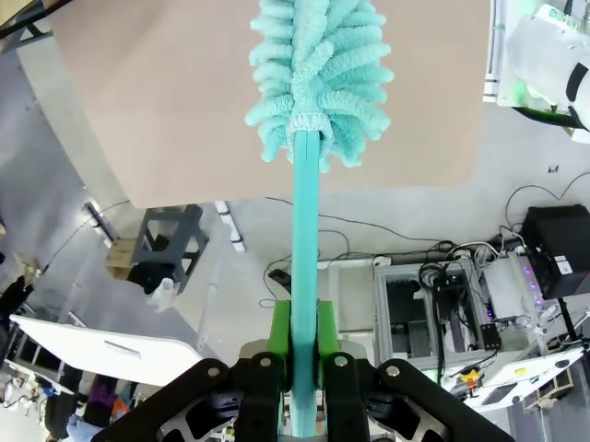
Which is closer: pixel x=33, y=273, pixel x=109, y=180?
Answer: pixel x=109, y=180
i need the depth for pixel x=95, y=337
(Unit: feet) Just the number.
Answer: 3.8
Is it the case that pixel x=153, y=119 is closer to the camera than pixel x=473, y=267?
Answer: yes
